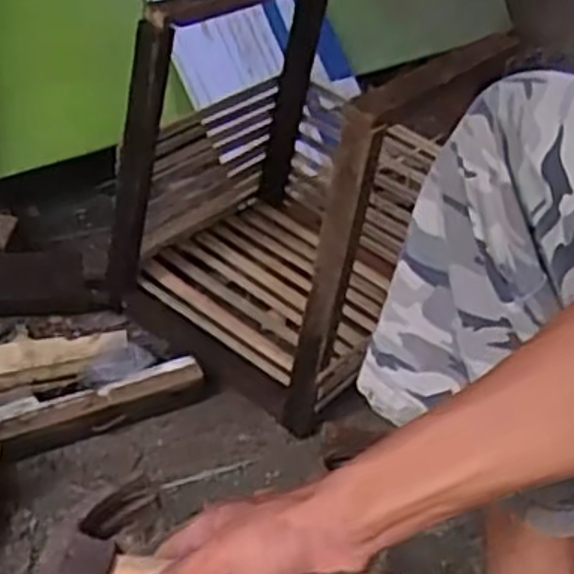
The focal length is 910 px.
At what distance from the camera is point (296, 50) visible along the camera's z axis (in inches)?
44.16

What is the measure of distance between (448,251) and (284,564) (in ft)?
0.794

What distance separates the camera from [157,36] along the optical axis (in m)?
0.871

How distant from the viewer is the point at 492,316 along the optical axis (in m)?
0.594

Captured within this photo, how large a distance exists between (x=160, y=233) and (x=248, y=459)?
0.332m

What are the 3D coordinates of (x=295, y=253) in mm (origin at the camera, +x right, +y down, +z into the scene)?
(11, -44, 1184)

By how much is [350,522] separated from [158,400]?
0.480m

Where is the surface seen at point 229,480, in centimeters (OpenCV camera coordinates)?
(-5.7, 19.1, 90.9)

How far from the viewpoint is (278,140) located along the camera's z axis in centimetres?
119.5

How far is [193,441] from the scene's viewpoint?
0.943 meters

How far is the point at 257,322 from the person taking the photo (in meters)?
1.102

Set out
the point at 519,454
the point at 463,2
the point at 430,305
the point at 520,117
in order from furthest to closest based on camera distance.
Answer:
1. the point at 463,2
2. the point at 430,305
3. the point at 520,117
4. the point at 519,454

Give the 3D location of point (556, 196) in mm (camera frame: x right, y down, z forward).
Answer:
(161, -54, 543)

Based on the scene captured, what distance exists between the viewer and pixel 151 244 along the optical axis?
3.693 ft

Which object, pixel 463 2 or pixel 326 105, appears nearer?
pixel 326 105

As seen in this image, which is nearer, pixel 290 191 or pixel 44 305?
pixel 44 305

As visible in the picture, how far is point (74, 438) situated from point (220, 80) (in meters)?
0.606

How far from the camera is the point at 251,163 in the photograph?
118.9 centimetres

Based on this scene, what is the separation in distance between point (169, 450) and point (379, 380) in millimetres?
322

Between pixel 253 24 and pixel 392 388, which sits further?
pixel 253 24

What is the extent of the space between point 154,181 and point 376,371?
1.504 ft

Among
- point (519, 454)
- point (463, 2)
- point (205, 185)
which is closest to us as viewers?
point (519, 454)

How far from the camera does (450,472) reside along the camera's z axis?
19.27 inches
